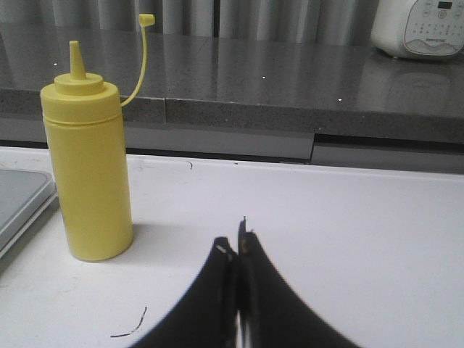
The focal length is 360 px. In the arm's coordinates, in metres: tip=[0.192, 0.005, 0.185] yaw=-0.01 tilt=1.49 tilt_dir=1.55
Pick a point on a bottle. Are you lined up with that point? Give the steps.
Bottle: at (81, 104)
Going straight down, the gripper lands: below the picture
Error right in the picture ≈ -0.119 m
Error up in the picture ≈ 0.181 m
Picture right, in the arm's axes = (cos(yaw), sin(yaw)) = (cos(-0.01), sin(-0.01)) = (1.000, -0.010)
Picture up, in the arm's axes = (-sin(yaw), cos(yaw)) = (0.010, 1.000)
Move = error right × picture right + error up × picture up = -0.119 × (1.000, -0.010) + 0.181 × (0.010, 1.000) = (-0.117, 0.182) m
New position = tip + move = (0.192, 0.005) + (-0.117, 0.182) = (0.075, 0.187) m
Length of the move = √((-0.117)² + 0.182²) = 0.216 m
Lined up (within 0.02 m)? 0.216 ≥ 0.02, so no
